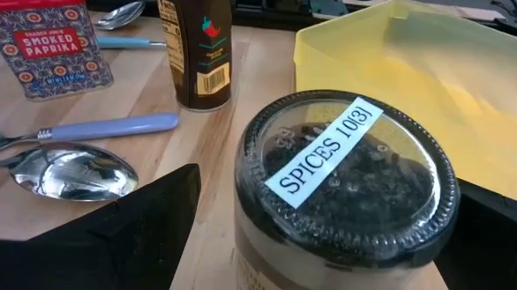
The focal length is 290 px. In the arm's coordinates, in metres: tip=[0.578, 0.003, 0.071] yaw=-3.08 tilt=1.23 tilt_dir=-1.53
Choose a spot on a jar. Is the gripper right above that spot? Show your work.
Jar: pixel (347, 236)
Where the gripper would land: (308, 179)
Offset right in the picture ~ 0.001 m
Offset up in the picture ~ -0.041 m
Picture right, in the arm's axes = (cos(yaw), sin(yaw)) = (cos(-3.08), sin(-3.08)) = (-0.998, -0.062)
Picture up, in the arm's axes = (-sin(yaw), cos(yaw)) = (0.062, -0.998)
Move = offset right * picture right + offset up * picture up = 0.001 * (-0.998, -0.062) + (-0.041) * (0.062, -0.998) = (-0.004, 0.041) m
New position = tip + move = (0.578, 0.003) + (-0.004, 0.041) = (0.574, 0.044) m
Distance to move = sqrt((-0.004)**2 + 0.041**2) = 0.041 m
Lined up (within 0.02 m)? 0.041 >= 0.02, so no
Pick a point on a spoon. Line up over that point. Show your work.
Spoon: pixel (68, 171)
Where the gripper would land: (308, 179)
Offset right in the picture ~ -0.136 m
Offset up in the picture ~ 0.043 m
Picture right, in the arm's axes = (cos(yaw), sin(yaw)) = (cos(-3.08), sin(-3.08)) = (-0.998, -0.062)
Picture up, in the arm's axes = (-sin(yaw), cos(yaw)) = (0.062, -0.998)
Move = offset right * picture right + offset up * picture up = -0.136 * (-0.998, -0.062) + 0.043 * (0.062, -0.998) = (0.138, -0.034) m
New position = tip + move = (0.578, 0.003) + (0.138, -0.034) = (0.716, -0.031) m
Distance to move = sqrt(0.138**2 + (-0.034)**2) = 0.142 m
Lined up already (within 0.02 m)? 0.142 >= 0.02, so no
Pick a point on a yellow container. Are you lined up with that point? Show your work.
Yellow container: pixel (472, 79)
Where the gripper would land: (308, 179)
Offset right in the picture ~ 0.202 m
Offset up in the picture ~ 0.203 m
Picture right, in the arm's axes = (cos(yaw), sin(yaw)) = (cos(-3.08), sin(-3.08)) = (-0.998, -0.062)
Picture up, in the arm's axes = (-sin(yaw), cos(yaw)) = (0.062, -0.998)
Move = offset right * picture right + offset up * picture up = 0.202 * (-0.998, -0.062) + 0.203 * (0.062, -0.998) = (-0.189, -0.215) m
New position = tip + move = (0.578, 0.003) + (-0.189, -0.215) = (0.389, -0.212) m
Distance to move = sqrt((-0.189)**2 + (-0.215)**2) = 0.286 m
Lined up (within 0.02 m)? 0.286 >= 0.02, so no
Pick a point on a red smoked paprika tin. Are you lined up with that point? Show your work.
Red smoked paprika tin: pixel (48, 47)
Where the gripper would land: (308, 179)
Offset right in the picture ~ -0.186 m
Offset up in the picture ~ 0.134 m
Picture right, in the arm's axes = (cos(yaw), sin(yaw)) = (cos(-3.08), sin(-3.08)) = (-0.998, -0.062)
Picture up, in the arm's axes = (-sin(yaw), cos(yaw)) = (0.062, -0.998)
Move = offset right * picture right + offset up * picture up = -0.186 * (-0.998, -0.062) + 0.134 * (0.062, -0.998) = (0.194, -0.122) m
New position = tip + move = (0.578, 0.003) + (0.194, -0.122) = (0.772, -0.119) m
Distance to move = sqrt(0.194**2 + (-0.122)**2) = 0.229 m
Lined up (within 0.02 m)? 0.229 >= 0.02, so no
